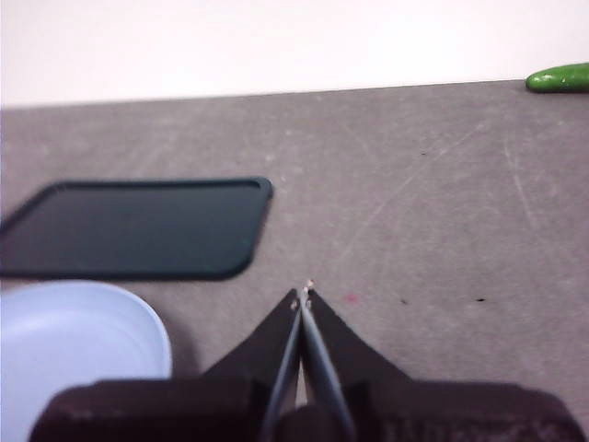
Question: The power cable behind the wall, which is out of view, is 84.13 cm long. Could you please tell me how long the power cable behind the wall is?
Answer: It is 84.13 cm long.

Question: How big a vertical shift, in the gripper's own frame, aims the gripper at the point seen at <75, 350>? Reply in plain English.
Answer: That's 114 mm down, gripper frame.

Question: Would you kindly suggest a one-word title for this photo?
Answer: Tabletop

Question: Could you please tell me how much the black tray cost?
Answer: I'm sorry, but the photo doesn't show what the black tray cost.

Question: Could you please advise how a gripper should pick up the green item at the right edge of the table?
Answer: Please close the gripper gently across its narrow sides, so that it isn't crushed and doesn't roll away.

